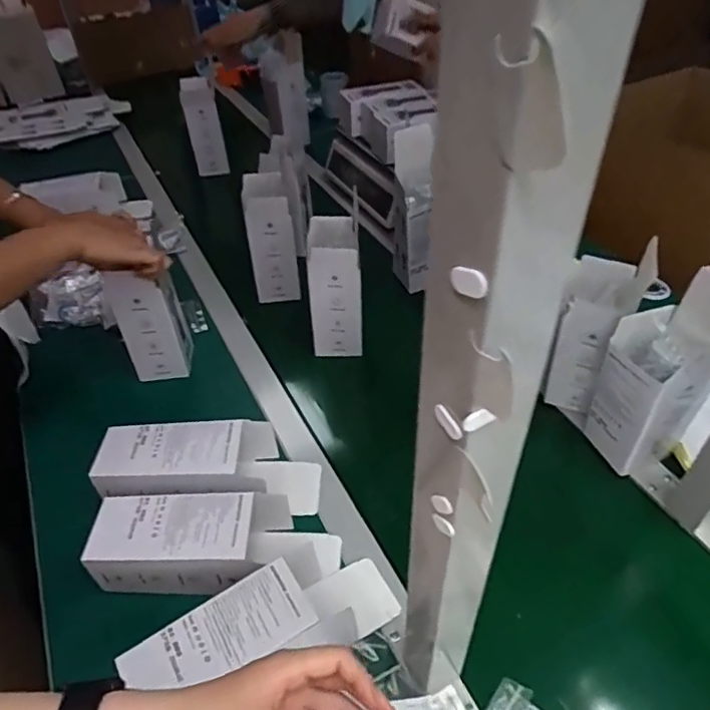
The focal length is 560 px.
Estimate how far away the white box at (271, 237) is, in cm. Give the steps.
Opposite edges: (260, 173), (281, 302)
Actual span ≈ 21.1 cm
Span in pixels = √((281 - 260)² + (302 - 173)²) = 131 px
Depth = focal length · actual span / span in pixels = 560 · 21.1 / 131 = 90.2 cm
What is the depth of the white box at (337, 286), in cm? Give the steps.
Opposite edges: (330, 216), (339, 357)
Actual span ≈ 20.4 cm
Span in pixels = √((339 - 330)² + (357 - 216)²) = 141 px
Depth = focal length · actual span / span in pixels = 560 · 20.4 / 141 = 81.0 cm
